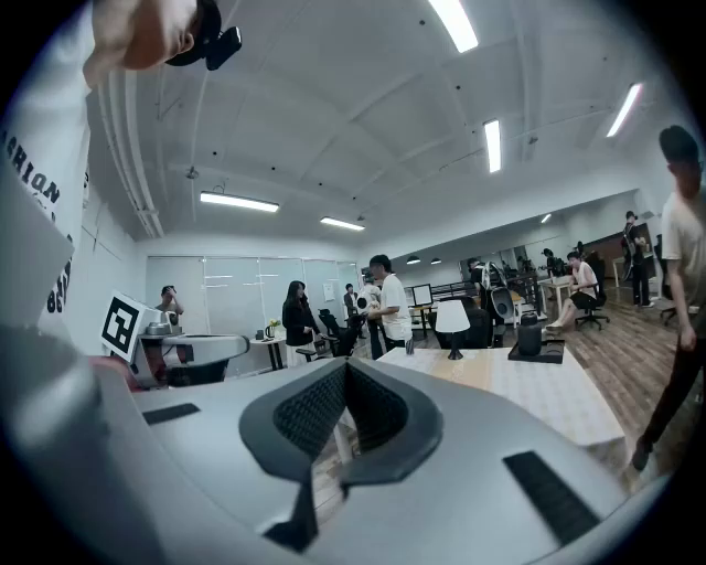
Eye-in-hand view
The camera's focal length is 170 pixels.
The spot at (330,173) lies at roughly 3.12 meters from the camera.
The depth at the spot at (388,190) is 3.94 meters.
The direct distance between the spot at (459,374) and the spot at (282,164) works out to 3.70 meters.
